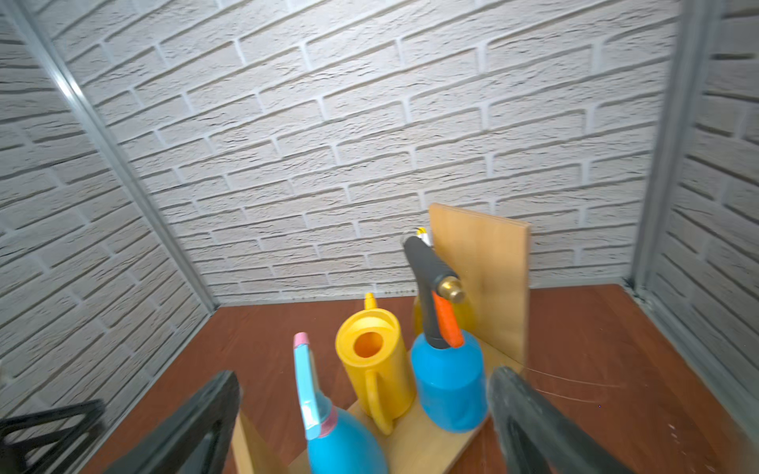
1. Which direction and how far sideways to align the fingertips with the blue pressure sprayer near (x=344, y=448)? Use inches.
Estimate: 0.9 in to the left.
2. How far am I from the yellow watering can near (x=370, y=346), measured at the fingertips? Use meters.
The yellow watering can near (x=370, y=346) is 0.313 m away.
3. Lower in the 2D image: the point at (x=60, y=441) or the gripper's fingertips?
The point at (x=60, y=441) is lower in the 2D image.
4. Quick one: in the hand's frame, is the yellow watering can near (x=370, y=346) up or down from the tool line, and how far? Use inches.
For the arm to point straight at the yellow watering can near (x=370, y=346), its up/down shift in the tool frame is 8.9 in down.
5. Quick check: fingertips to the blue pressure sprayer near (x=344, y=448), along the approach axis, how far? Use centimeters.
The blue pressure sprayer near (x=344, y=448): 8.8 cm.
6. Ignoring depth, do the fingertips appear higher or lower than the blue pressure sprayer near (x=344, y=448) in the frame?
The fingertips are higher in the frame.
